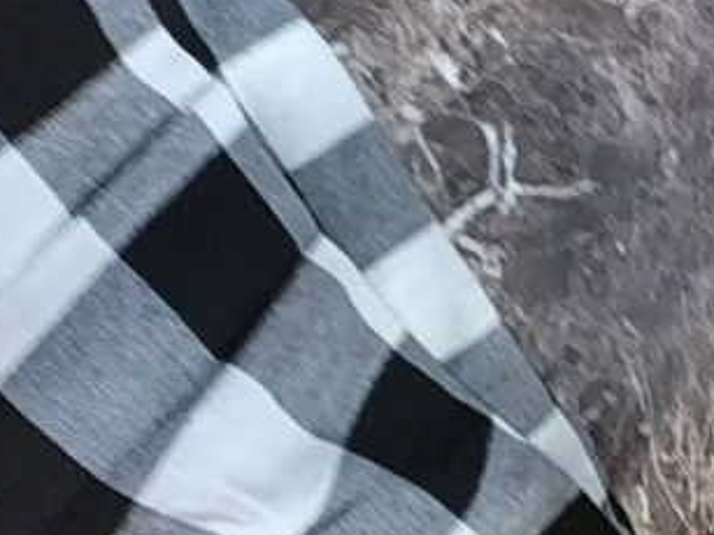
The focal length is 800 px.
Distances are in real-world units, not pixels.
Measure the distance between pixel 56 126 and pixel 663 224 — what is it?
24.8 cm

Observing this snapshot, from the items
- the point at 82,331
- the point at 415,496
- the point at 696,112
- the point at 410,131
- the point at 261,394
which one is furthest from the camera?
the point at 696,112

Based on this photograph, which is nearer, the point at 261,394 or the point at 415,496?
the point at 261,394

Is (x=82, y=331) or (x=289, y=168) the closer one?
(x=82, y=331)

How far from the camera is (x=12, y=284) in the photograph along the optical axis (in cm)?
16.0

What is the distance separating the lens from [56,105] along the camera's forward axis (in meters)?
0.173

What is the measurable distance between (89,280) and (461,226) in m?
0.137

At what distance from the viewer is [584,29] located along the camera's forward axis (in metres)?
0.315

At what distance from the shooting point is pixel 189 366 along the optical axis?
0.181m

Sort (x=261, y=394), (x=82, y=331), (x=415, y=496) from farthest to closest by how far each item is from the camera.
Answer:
(x=415, y=496), (x=261, y=394), (x=82, y=331)

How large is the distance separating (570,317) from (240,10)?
159 mm

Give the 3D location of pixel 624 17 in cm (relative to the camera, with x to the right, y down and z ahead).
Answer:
(11.9, -11.2, 33.0)

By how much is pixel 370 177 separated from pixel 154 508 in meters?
0.110

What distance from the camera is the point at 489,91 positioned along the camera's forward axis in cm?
28.3

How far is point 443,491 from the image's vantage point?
21.8cm

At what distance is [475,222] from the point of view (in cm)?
27.0

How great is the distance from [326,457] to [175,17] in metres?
0.121

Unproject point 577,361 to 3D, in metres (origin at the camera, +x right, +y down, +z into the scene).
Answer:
(0.080, 0.035, 0.284)

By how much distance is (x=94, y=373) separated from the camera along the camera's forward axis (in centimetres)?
16.7

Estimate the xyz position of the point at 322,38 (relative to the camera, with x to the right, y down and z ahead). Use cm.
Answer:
(-1.1, -6.8, 23.2)

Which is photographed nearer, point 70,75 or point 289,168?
point 70,75

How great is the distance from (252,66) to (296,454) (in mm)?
105

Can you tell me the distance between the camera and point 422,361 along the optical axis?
0.225m
